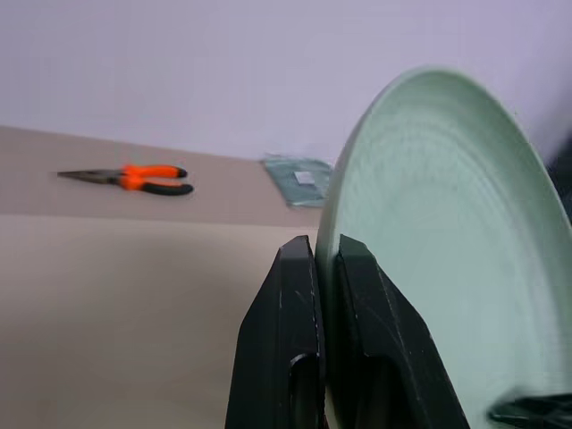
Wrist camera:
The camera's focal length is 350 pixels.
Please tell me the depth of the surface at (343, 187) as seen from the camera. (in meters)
I'd estimate 0.091 meters.
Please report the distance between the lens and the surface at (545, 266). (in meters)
The surface at (545, 266) sits about 0.200 meters away.
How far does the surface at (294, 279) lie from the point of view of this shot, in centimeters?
Looks like 7.2 centimeters.
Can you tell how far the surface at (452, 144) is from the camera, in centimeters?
17.2 centimeters from the camera.
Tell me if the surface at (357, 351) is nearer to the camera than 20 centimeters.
yes
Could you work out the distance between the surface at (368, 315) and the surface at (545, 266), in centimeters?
19.0 centimeters or so.
